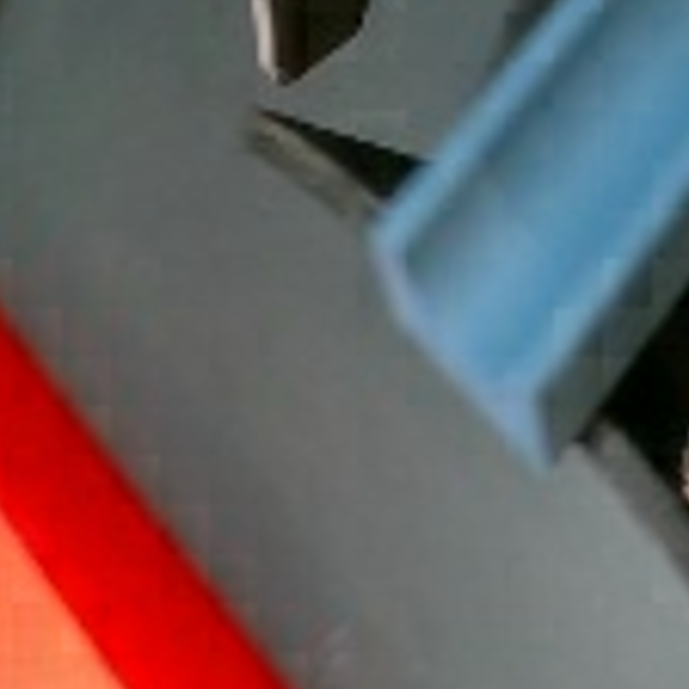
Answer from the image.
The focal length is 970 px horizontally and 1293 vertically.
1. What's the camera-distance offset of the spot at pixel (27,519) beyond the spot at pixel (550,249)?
5.2 inches.
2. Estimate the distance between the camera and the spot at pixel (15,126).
14.8 inches.
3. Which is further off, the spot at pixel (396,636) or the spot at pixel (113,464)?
The spot at pixel (113,464).
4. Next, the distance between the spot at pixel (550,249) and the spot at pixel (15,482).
7.9 inches.
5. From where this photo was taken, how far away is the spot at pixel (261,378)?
11.6 inches.
